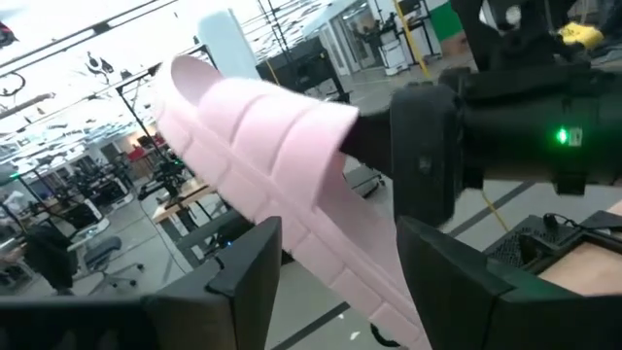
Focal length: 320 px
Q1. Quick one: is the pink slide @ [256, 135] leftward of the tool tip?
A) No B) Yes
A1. B) Yes

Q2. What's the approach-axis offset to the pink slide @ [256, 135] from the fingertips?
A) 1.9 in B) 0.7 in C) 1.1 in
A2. A) 1.9 in

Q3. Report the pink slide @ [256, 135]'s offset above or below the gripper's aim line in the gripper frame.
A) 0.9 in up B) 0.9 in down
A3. A) 0.9 in up

